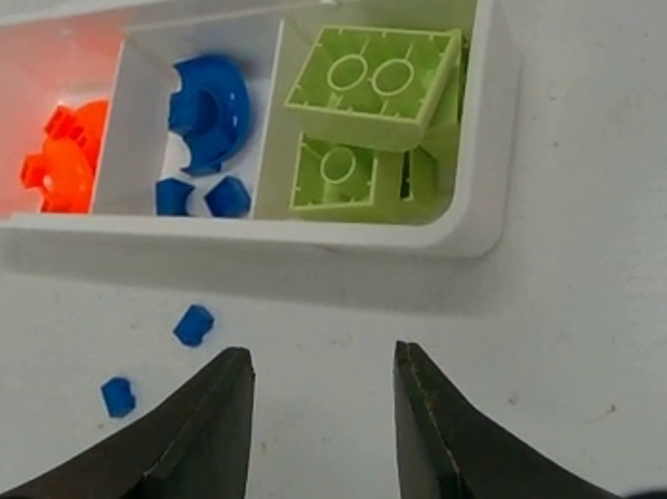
Q: In which lateral direction, left or right, does the lime-green brick seen at (368, 88) sit relative to the gripper?
A: right
Q: In this picture, the small blue brick seen at (195, 324) is left of the gripper or right?
A: left
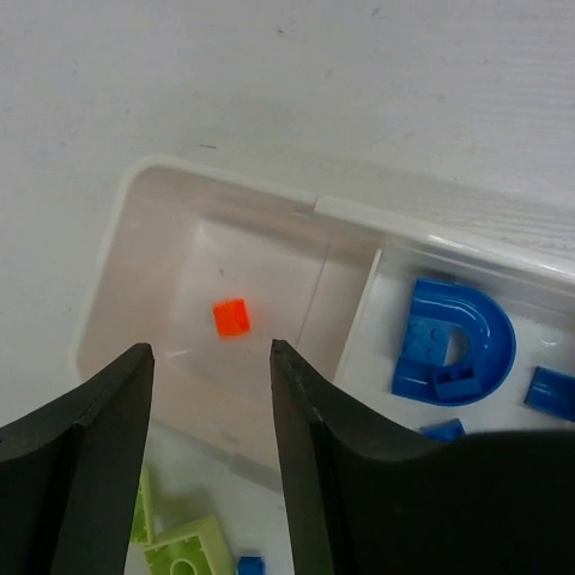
Q: In which lateral direction, left or right, does the white three-compartment tray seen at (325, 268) sit relative to the gripper?
A: right
Q: In this picture, the lime-green brick seen at (192, 550) is left of the gripper or right?
A: left
